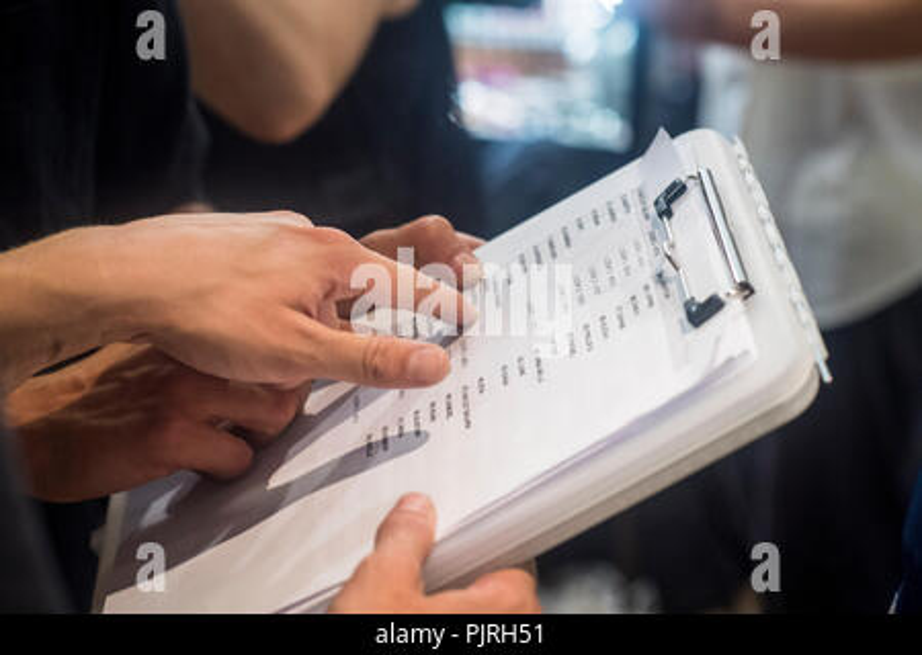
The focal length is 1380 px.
What's the range from the camera to the sheet of white paper @ column 441, row 422?
56.3 cm
Depth to the clipboard @ column 687, row 420, please.
50.1 cm
Compute the real length of the sheet of white paper @ column 441, row 422.
28.1 cm
How long is the clipboard @ column 687, row 420 from one end to the other?
28.7 cm
